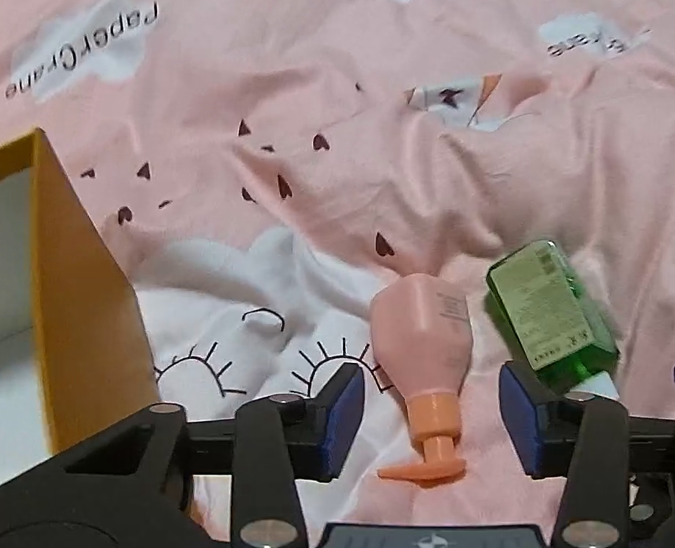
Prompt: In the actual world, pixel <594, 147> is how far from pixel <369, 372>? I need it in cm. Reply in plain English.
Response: The distance is about 18.1 centimeters.

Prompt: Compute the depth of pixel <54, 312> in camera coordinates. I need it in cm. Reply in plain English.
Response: 14.7 centimeters.

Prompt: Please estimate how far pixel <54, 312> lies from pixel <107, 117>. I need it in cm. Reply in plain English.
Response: Just about 30.1 centimeters.

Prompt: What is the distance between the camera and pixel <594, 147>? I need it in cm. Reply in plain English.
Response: Somewhere near 28.7 centimeters.

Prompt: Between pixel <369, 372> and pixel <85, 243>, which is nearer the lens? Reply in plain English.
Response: It looks like pixel <85, 243> is nearer.

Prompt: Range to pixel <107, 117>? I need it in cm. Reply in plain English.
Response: Looks like 39.8 centimeters.

